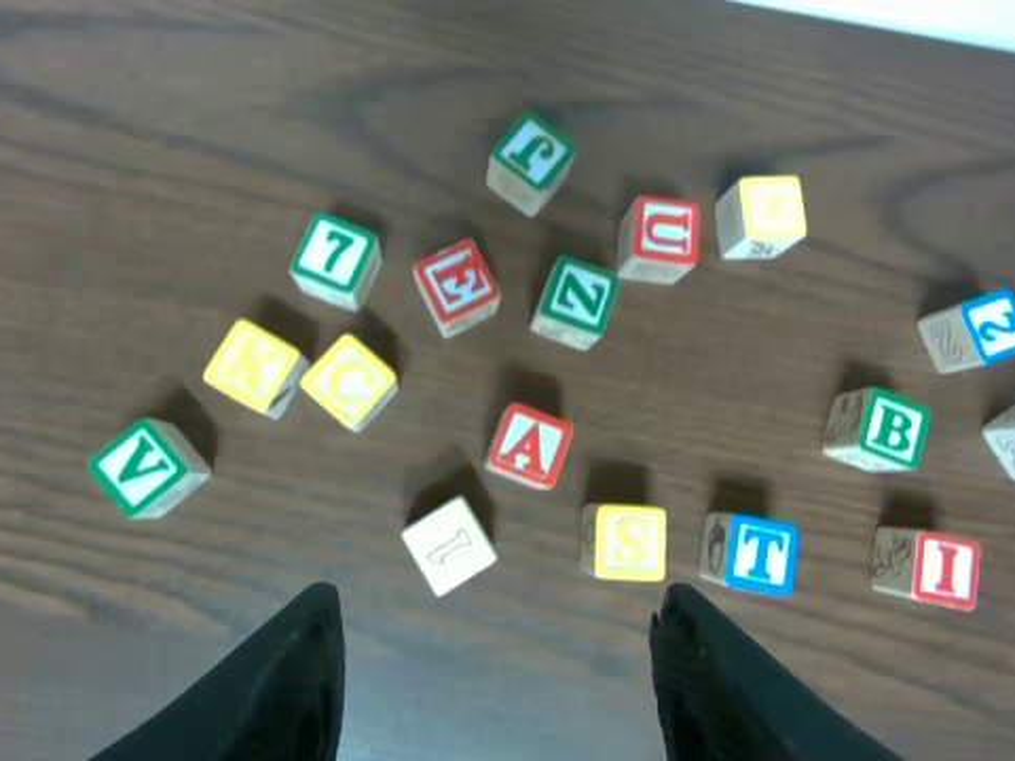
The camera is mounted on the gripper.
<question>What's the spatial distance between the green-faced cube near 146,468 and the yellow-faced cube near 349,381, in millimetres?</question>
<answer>88mm.</answer>
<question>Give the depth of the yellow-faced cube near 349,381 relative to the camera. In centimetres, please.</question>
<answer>28.9cm.</answer>
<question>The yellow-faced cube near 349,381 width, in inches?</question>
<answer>1.3in.</answer>
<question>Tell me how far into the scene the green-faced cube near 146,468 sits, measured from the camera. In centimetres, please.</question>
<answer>27.6cm.</answer>
